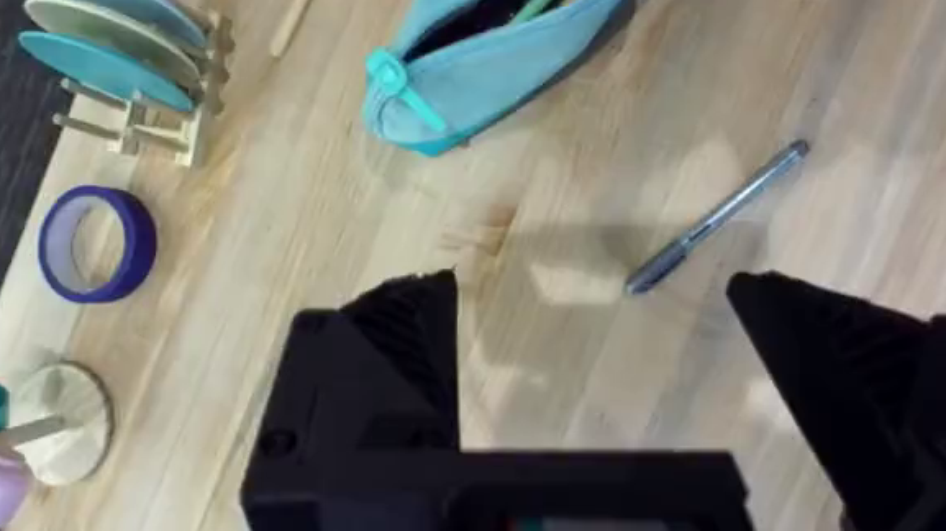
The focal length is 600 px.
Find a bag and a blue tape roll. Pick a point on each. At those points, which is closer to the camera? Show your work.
Bag: pixel (440, 95), depth: about 37.1 cm
Blue tape roll: pixel (90, 195), depth: about 49.0 cm
Comparison: 37.1 < 49.0
Closer: bag
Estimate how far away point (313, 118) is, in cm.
46.9
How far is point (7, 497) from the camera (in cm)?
41.3
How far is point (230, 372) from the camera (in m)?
0.47
